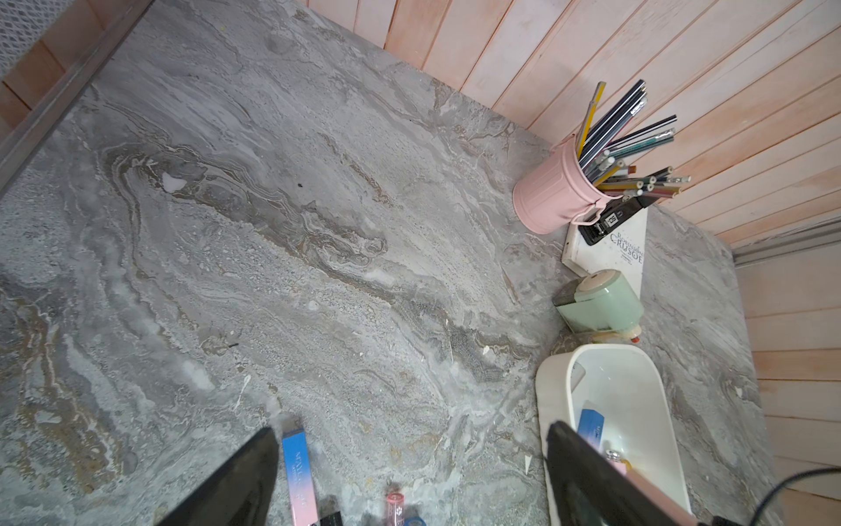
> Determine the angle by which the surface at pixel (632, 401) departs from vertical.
6 degrees
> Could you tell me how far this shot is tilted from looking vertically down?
29 degrees
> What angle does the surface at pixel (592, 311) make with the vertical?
6 degrees
